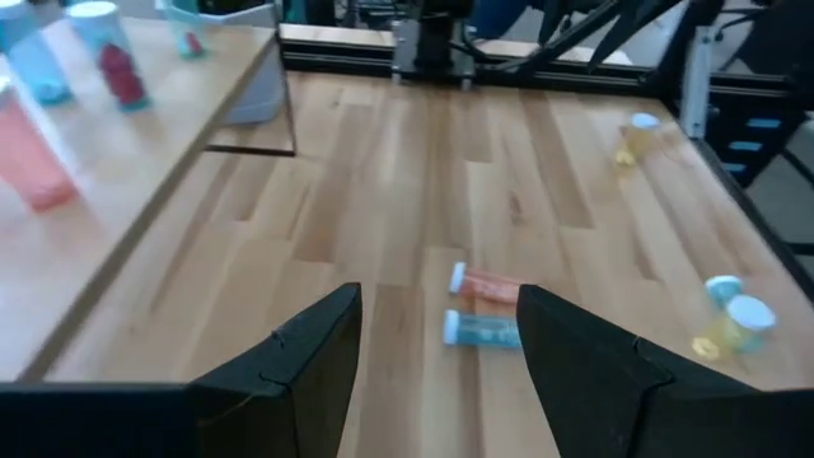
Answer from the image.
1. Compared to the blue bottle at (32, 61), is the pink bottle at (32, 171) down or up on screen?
Down.
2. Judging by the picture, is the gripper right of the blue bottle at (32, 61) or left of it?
Right.
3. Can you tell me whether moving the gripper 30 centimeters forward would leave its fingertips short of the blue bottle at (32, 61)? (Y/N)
N.
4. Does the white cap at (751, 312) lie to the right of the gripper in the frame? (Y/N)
Y.
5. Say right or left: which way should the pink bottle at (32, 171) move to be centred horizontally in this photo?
Right.
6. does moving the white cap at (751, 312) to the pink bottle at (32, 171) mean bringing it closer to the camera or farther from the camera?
Closer.
